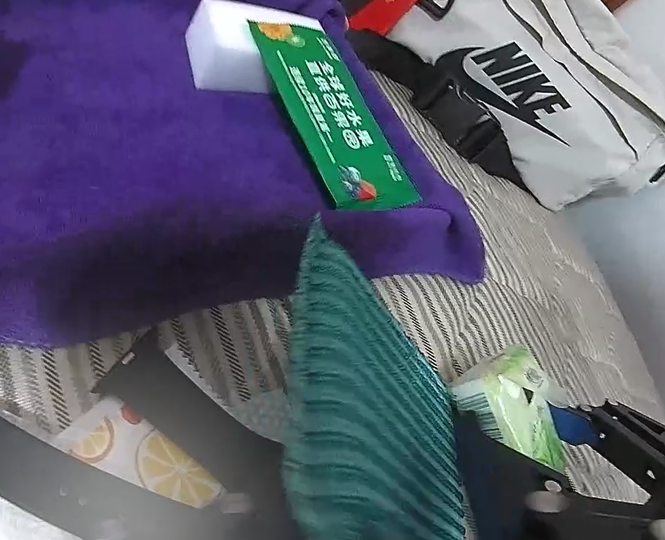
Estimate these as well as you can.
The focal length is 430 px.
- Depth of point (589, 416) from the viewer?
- Approximately 18.1 cm.
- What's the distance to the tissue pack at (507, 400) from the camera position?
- It's about 15.8 cm away.
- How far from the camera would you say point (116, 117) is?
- 16.4 cm or so.
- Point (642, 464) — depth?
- Close to 15.4 cm.
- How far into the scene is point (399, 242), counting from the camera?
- Depth: 18.9 cm.
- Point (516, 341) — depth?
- 24.7 cm.
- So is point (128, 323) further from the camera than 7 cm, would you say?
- yep
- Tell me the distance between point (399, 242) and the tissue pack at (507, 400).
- Straight line: 8.4 cm.
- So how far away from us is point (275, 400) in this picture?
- Maybe 14.5 cm.
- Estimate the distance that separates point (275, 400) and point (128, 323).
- Straight line: 5.8 cm.
